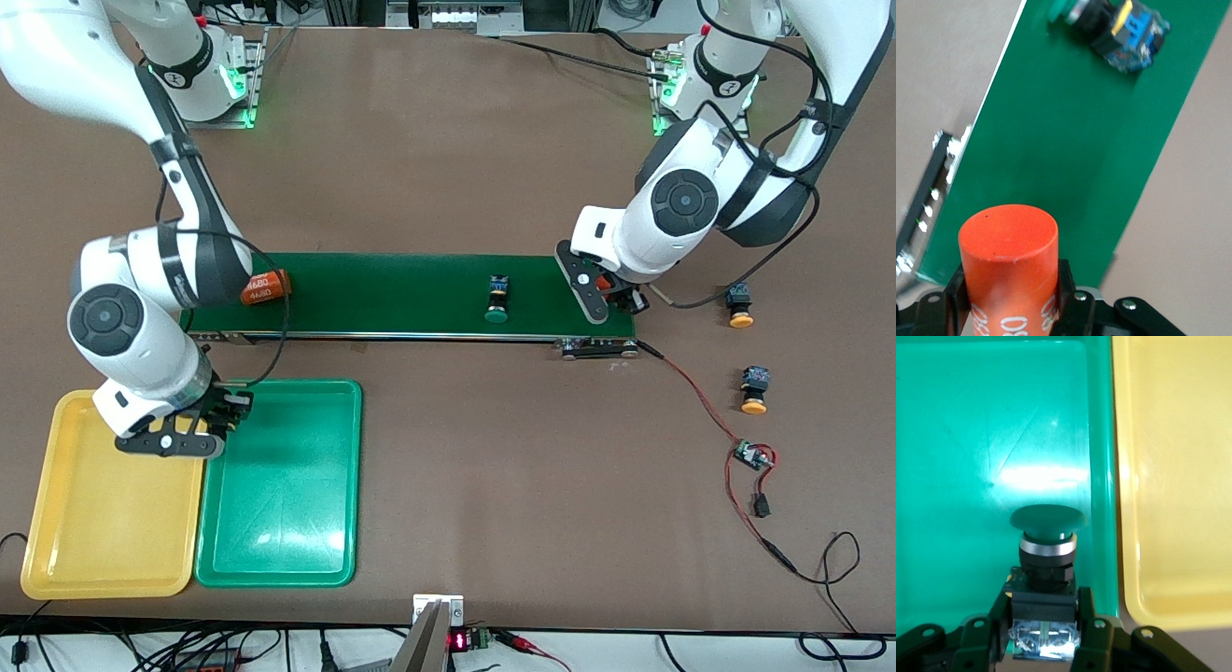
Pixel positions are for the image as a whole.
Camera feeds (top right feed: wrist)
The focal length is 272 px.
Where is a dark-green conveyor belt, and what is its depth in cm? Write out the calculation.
Position in the image: (1080, 147)
Edges: (986, 97), (1150, 174)
Size in pixels = sqrt((1150 - 986)**2 + (174 - 97)**2) = 181 px
Physical size ~ 14.5 cm
Distance = focal length * physical size / size in pixels = 272 * 14.5 / 181 = 21.8 cm
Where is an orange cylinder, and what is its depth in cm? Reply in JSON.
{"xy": [1010, 252], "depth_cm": 11.0}
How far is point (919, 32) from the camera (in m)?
0.251
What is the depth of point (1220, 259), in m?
0.334
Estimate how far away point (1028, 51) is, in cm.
20.0
